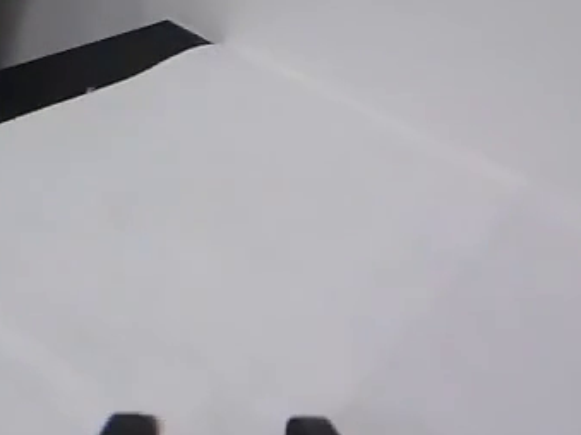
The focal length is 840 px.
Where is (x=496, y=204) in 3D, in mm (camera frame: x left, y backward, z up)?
(-136, -583, 8)

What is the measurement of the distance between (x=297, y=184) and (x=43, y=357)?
0.734 feet

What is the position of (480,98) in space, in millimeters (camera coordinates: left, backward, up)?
(-134, -626, 84)

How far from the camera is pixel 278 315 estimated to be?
1.423ft

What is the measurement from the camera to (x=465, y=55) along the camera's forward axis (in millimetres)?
622

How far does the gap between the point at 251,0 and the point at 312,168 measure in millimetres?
205

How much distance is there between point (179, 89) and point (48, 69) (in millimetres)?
96

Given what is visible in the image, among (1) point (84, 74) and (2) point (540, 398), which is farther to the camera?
(1) point (84, 74)

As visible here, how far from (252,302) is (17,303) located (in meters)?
0.119

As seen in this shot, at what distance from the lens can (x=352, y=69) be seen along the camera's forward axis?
0.672 metres

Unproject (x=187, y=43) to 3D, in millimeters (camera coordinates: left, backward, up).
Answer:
(86, -708, 145)

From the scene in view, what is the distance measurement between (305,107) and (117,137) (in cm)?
15.9

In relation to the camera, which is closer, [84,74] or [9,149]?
[9,149]

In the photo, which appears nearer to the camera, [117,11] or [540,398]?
[540,398]

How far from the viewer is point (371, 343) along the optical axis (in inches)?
17.08

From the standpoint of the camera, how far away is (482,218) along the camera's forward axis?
0.564 meters

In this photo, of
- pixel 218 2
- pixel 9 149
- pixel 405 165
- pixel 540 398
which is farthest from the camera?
pixel 218 2

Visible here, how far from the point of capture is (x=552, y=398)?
43.4 cm

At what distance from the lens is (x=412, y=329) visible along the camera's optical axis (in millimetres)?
451

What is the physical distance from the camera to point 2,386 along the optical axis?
353mm

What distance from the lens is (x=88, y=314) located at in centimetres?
40.1

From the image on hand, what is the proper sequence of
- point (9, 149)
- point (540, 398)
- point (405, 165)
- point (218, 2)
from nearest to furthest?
point (540, 398) → point (9, 149) → point (405, 165) → point (218, 2)

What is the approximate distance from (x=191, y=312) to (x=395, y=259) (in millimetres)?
138
